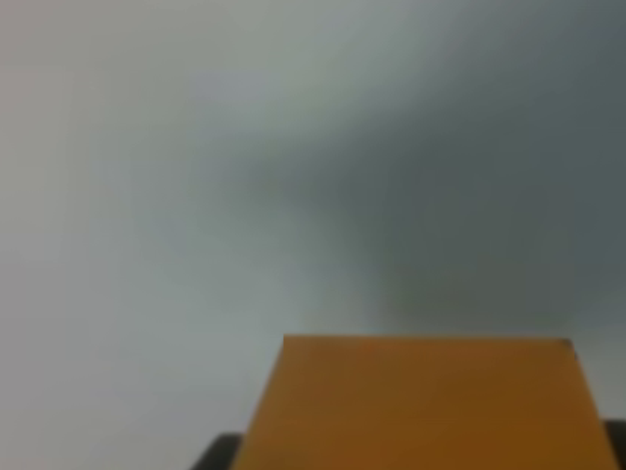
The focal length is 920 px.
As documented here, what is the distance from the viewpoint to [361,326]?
0.624 feet

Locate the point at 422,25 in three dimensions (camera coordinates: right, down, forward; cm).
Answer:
(2.0, -3.9, 17.2)

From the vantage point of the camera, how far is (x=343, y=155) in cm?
18.0

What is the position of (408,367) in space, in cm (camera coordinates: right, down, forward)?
(1.3, 1.7, 12.1)

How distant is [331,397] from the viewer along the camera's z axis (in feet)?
0.373

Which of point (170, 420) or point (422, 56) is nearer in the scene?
point (422, 56)

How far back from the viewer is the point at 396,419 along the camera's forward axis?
0.108 metres

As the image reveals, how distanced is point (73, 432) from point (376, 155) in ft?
0.300

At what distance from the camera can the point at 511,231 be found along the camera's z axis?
179 mm

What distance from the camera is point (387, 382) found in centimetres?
11.7

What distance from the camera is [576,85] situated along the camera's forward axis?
0.170 metres

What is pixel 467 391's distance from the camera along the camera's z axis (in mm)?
114

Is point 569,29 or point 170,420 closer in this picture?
point 569,29

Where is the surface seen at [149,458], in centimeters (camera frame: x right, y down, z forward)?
(-3.6, 4.9, 20.6)

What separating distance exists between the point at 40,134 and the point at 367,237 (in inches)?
2.71

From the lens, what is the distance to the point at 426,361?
0.403 feet

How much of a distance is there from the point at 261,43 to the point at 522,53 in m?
0.049

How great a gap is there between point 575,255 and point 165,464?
0.099 m

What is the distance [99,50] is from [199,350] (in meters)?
0.064
